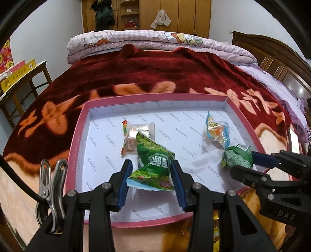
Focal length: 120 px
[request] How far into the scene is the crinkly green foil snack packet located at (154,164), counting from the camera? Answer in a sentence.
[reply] From where the picture was taken, the crinkly green foil snack packet located at (154,164) is about 10 cm away.
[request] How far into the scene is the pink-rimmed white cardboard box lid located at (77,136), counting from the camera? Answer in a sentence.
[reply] From where the picture was taken, the pink-rimmed white cardboard box lid located at (77,136) is about 14 cm away.
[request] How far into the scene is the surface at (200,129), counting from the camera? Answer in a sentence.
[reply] From where the picture was taken, the surface at (200,129) is about 19 cm away.
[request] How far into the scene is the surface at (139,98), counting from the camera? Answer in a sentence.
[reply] From where the picture was taken, the surface at (139,98) is about 19 cm away.
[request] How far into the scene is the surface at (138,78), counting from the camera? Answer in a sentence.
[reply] From where the picture was taken, the surface at (138,78) is about 30 cm away.
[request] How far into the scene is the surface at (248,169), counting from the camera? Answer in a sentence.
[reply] From where the picture was taken, the surface at (248,169) is about 9 cm away.
